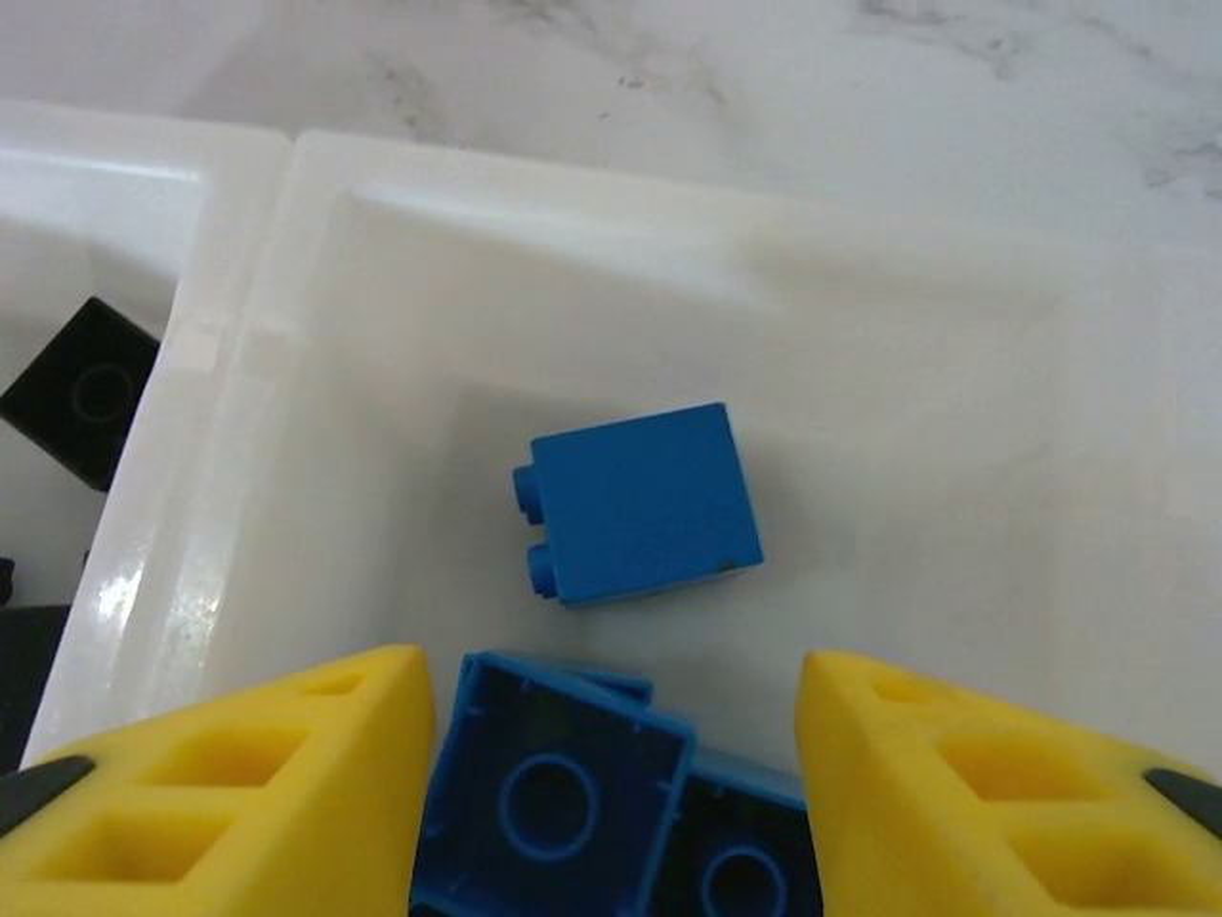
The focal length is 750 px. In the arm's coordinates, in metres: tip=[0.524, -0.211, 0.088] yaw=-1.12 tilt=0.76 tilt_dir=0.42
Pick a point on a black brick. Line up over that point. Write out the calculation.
Black brick: pixel (86, 392)
Where the gripper would land: (608, 669)
Offset right in the image ≈ -0.112 m
Offset up in the image ≈ 0.056 m
Image right, in the arm's axes = (cos(yaw), sin(yaw)) = (cos(-1.12), sin(-1.12)) = (0.436, -0.900)
Image up, in the arm's axes = (-sin(yaw), cos(yaw)) = (0.900, 0.436)
Move = offset right · image right + offset up · image up = -0.112 · (0.436, -0.900) + 0.056 · (0.900, 0.436) = (0.002, 0.125) m
Target = tip + move = (0.524, -0.211) + (0.002, 0.125) = (0.526, -0.086) m
Distance to move = √(0.002² + 0.125²) = 0.125 m
Lined up already (within 0.02 m)? 0.125 ≥ 0.02, so no
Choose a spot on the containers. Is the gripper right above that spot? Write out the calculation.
Containers: pixel (205, 386)
Where the gripper would land: (608, 669)
Offset right in the image ≈ -0.056 m
Offset up in the image ≈ 0.039 m
Image right, in the arm's axes = (cos(yaw), sin(yaw)) = (cos(-1.12), sin(-1.12)) = (0.436, -0.900)
Image up, in the arm's axes = (-sin(yaw), cos(yaw)) = (0.900, 0.436)
Move = offset right · image right + offset up · image up = -0.056 · (0.436, -0.900) + 0.039 · (0.900, 0.436) = (0.011, 0.067) m
Target = tip + move = (0.524, -0.211) + (0.011, 0.067) = (0.535, -0.144) m
Distance to move = √(0.011² + 0.067²) = 0.068 m
Lined up (within 0.02 m)? 0.068 ≥ 0.02, so no
